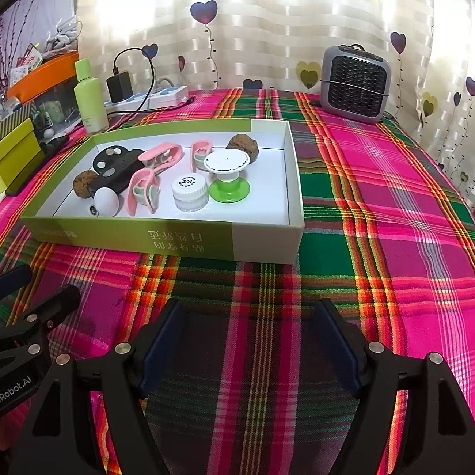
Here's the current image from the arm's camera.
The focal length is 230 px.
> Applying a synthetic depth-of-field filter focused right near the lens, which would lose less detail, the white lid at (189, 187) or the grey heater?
The white lid
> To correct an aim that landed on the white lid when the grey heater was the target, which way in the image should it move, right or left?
Right
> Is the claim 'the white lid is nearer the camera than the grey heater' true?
Yes
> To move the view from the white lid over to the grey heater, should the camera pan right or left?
Right
